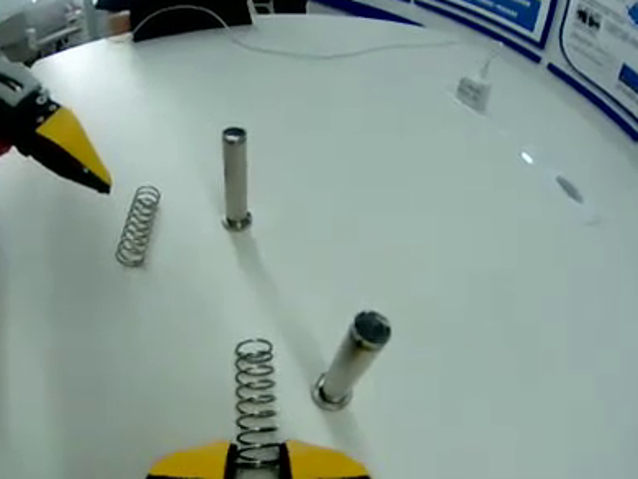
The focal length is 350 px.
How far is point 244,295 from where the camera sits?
160 mm

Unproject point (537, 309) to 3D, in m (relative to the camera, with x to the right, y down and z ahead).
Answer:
(0.142, 0.039, 0.185)

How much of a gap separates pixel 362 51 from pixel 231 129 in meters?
0.442

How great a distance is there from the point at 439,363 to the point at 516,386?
1.94 inches

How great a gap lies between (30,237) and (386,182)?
244mm

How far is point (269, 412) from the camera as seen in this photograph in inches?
4.82

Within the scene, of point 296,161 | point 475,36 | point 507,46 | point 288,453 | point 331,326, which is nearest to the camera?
point 288,453

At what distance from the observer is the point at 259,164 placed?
0.768ft

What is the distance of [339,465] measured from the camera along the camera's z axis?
78 millimetres

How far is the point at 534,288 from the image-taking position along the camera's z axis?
0.197 metres

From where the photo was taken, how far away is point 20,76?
113mm

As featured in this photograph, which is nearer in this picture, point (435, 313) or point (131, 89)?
point (435, 313)

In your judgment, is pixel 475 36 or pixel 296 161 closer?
pixel 296 161

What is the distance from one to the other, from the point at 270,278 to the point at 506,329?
0.135 metres

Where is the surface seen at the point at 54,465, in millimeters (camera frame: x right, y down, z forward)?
(-104, 90, 85)

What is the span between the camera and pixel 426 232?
212 millimetres

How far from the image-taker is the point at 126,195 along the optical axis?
19.8 cm

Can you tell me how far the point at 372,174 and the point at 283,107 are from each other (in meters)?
0.118

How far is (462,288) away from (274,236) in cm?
11.1

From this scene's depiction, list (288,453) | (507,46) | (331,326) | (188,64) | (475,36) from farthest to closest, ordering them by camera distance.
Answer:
1. (475,36)
2. (507,46)
3. (188,64)
4. (331,326)
5. (288,453)

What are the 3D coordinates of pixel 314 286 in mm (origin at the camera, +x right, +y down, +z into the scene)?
(-2, 23, 170)

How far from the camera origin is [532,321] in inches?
7.03

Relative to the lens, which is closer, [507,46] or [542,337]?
[542,337]
